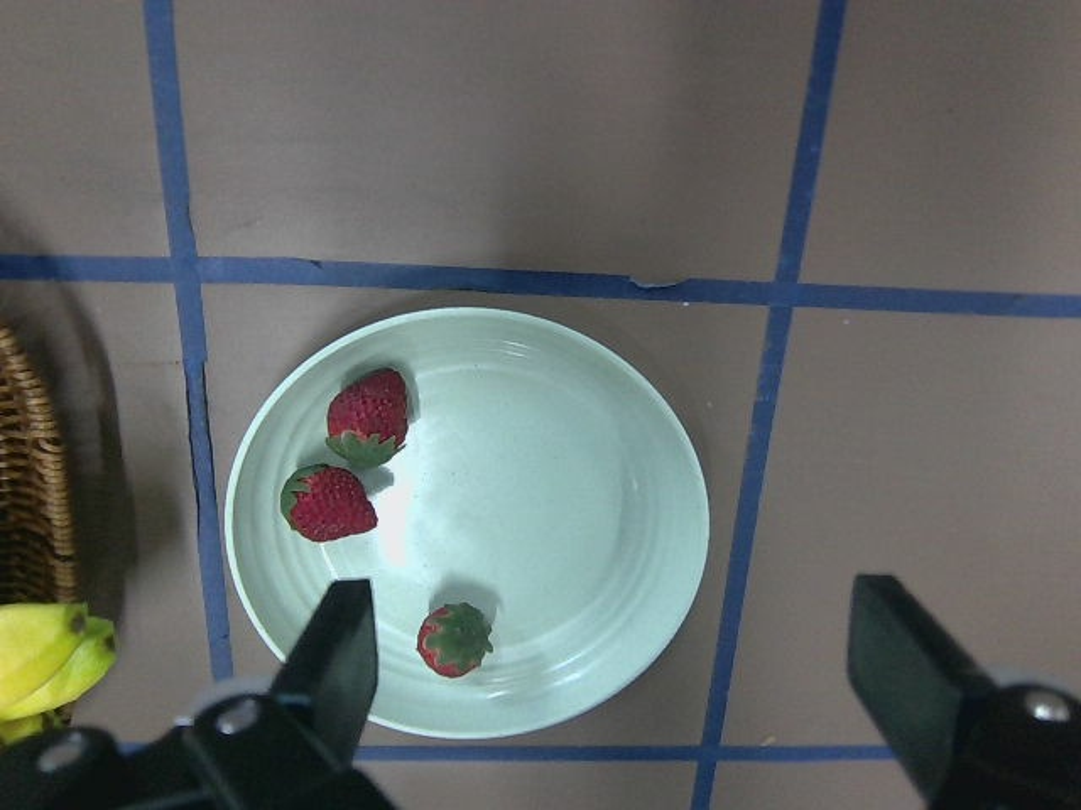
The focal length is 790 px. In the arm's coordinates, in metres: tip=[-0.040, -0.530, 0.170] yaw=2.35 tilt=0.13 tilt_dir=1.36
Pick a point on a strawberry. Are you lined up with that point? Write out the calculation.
Strawberry: pixel (325, 498)
Spot straight below the gripper: (563, 374)
Gap right in the picture: about -0.095 m
Gap up in the picture: about -0.042 m
Picture right, in the arm's axes = (cos(yaw), sin(yaw)) = (cos(2.35), sin(2.35)) = (-0.703, 0.711)
Picture up, in the arm's axes = (-sin(yaw), cos(yaw)) = (-0.711, -0.703)
Move = gap right * picture right + gap up * picture up = -0.095 * (-0.703, 0.711) + (-0.042) * (-0.711, -0.703) = (0.097, -0.038) m
New position = tip + move = (-0.040, -0.530) + (0.097, -0.038) = (0.057, -0.568) m
Length of the move = sqrt(0.097^2 + (-0.038)^2) = 0.104 m
Lined up (within 0.02 m)? 0.104 >= 0.02, so no
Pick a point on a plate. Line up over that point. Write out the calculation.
Plate: pixel (537, 498)
Spot straight below the gripper: (563, 374)
Gap right in the picture: about -0.012 m
Gap up in the picture: about -0.057 m
Picture right, in the arm's axes = (cos(yaw), sin(yaw)) = (cos(2.35), sin(2.35)) = (-0.703, 0.711)
Picture up, in the arm's axes = (-sin(yaw), cos(yaw)) = (-0.711, -0.703)
Move = gap right * picture right + gap up * picture up = -0.012 * (-0.703, 0.711) + (-0.057) * (-0.711, -0.703) = (0.049, 0.032) m
New position = tip + move = (-0.040, -0.530) + (0.049, 0.032) = (0.009, -0.498) m
Length of the move = sqrt(0.049^2 + 0.032^2) = 0.059 m
Lined up to begin with (within 0.02 m)? 0.059 >= 0.02, so no
